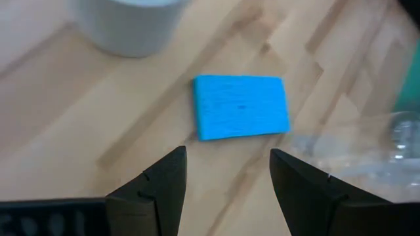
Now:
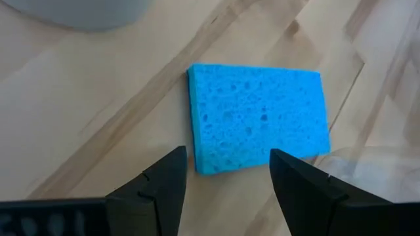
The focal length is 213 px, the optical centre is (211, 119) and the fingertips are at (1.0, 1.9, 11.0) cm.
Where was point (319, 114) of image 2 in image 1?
[280, 106]
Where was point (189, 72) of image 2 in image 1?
[194, 80]
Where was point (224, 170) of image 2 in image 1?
[217, 137]
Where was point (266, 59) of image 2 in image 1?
[245, 70]
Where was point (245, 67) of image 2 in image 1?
[231, 76]
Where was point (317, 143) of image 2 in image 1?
[280, 124]
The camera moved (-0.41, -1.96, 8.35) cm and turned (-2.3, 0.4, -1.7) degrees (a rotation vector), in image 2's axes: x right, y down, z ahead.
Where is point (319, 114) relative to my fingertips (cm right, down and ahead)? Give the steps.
Match in image 1: (280, 106)
Lens distortion: small
With the camera's turn undone = (280, 106) rotated by (2.3, -0.4, 1.7) degrees = (279, 99)
Shift in x = 279 - 319 = -40 px
Pixels from centre = 279 - 211 = 68 px
Depth = (focal length * move right - pixels from centre * move ahead) / shift = (213 * (-0.41) - 68 * 8.35) / (-40) = (-87.33 - 567.8) / (-40) = -655.13 / (-40) = 16.4 cm
Right of the camera = (x - centre x) * depth / focal length = (319 - 211) * 16.4 / 213 = 8.3 cm
Down from the camera = (y - centre y) * depth / focal length = (114 - 119) * 16.4 / 213 = -0.4 cm
From the fingertips = (right, down, depth) - fingertips = (8.3, -0.4, 16.4) - (1.0, 1.9, 11.0) = (7.3, -2.3, 5.4) cm
Between the fingers? no
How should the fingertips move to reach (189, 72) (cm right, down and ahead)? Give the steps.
Match in image 1: (194, 80)
Lens distortion: small
With the camera's turn undone = (194, 80) rotated by (2.3, -0.4, 1.7) degrees = (194, 71)
Shift in x = 194 - 189 = 5 px, too small to triangulate
Estimated depth ≈ 13.2 cm
Right of the camera = (x - centre x) * depth / focal length = (189 - 211) * 13.2 / 213 = -1.4 cm
Down from the camera = (y - centre y) * depth / focal length = (72 - 119) * 13.2 / 213 = -2.9 cm
From the fingertips = (right, down, depth) - fingertips = (-1.4, -2.9, 13.2) - (1.0, 1.9, 11.0) = (-2.4, -4.8, 2.2) cm
Between the fingers? no
